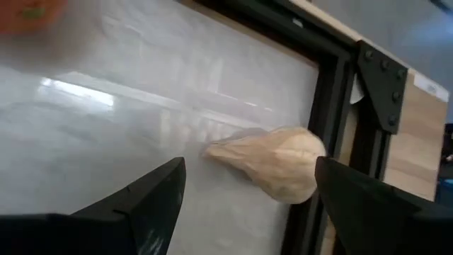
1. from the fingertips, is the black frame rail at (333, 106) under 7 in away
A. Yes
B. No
A. Yes
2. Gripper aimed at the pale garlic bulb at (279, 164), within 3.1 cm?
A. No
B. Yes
B. Yes
